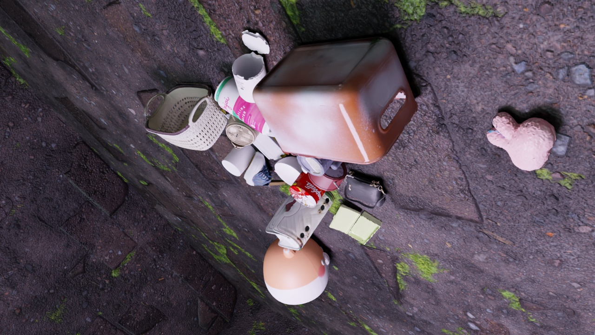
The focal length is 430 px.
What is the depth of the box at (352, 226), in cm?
133.4
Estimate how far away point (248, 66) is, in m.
0.930
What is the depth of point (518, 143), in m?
0.679
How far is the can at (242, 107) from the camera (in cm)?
108.5
